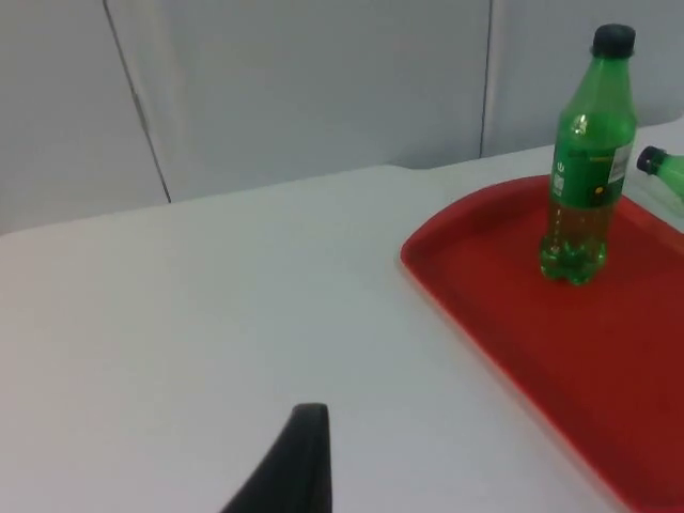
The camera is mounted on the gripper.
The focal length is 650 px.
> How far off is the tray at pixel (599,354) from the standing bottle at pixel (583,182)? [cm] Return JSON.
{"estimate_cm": 14.8}
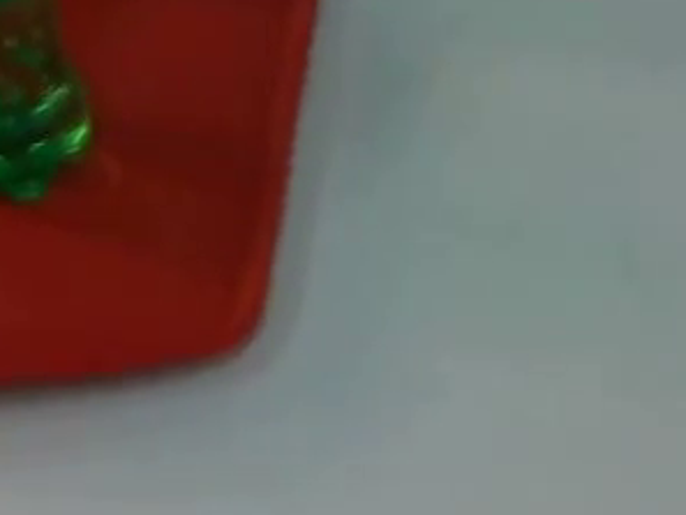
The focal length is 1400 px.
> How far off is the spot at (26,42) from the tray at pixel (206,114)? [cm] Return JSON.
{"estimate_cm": 8.8}
